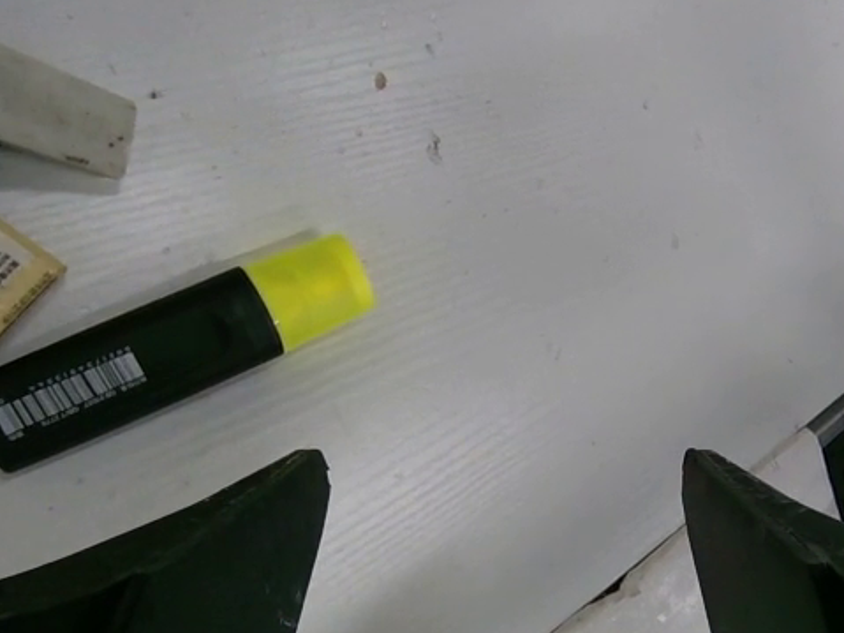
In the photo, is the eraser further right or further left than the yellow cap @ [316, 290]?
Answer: left
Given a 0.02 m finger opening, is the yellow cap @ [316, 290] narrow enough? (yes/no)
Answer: No.
